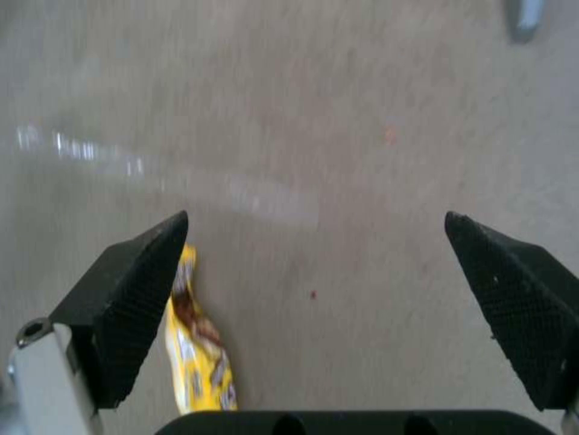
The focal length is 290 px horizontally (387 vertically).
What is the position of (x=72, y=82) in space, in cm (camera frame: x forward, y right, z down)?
(56.8, -42.4, -19.7)

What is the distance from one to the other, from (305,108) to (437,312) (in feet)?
1.046

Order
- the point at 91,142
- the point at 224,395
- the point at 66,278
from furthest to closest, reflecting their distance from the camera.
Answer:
the point at 91,142, the point at 66,278, the point at 224,395

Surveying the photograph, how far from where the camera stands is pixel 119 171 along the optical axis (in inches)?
19.26

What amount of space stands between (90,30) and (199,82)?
0.935 ft

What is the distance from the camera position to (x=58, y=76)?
576mm

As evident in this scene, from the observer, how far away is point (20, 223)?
463 millimetres

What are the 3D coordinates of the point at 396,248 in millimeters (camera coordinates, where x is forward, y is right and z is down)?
(421, 151, 33)

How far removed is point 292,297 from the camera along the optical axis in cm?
40.4

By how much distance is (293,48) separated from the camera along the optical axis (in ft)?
1.879

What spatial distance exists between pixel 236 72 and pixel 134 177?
0.759 ft

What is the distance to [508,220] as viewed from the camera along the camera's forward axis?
42.9cm

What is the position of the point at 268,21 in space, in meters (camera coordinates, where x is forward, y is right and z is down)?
(0.603, -0.045, -0.301)

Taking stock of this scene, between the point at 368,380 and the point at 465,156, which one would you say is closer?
the point at 368,380

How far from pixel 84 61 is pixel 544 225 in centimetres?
83.6

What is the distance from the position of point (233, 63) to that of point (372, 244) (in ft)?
1.200

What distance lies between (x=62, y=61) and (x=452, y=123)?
74.8cm

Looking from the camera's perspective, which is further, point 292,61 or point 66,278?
point 292,61

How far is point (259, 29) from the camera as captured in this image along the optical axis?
0.595 m

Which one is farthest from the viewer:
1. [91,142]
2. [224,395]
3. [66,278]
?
[91,142]

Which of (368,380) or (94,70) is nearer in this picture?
(368,380)

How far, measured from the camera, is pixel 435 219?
435mm

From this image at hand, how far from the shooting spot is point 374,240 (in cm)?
42.7
